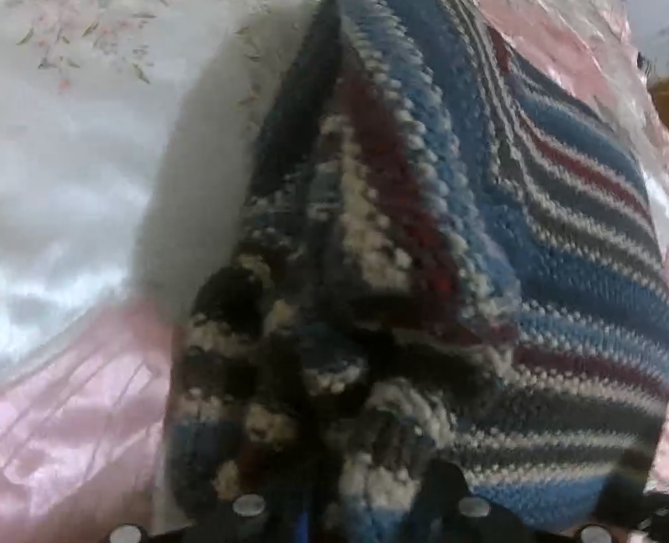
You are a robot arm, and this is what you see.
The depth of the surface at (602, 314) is 13.7 centimeters.
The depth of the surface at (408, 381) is 9.0 centimeters.
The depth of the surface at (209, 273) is 11.4 centimeters.
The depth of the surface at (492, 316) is 8.4 centimeters.
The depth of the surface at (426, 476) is 8.3 centimeters.
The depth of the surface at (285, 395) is 9.3 centimeters.
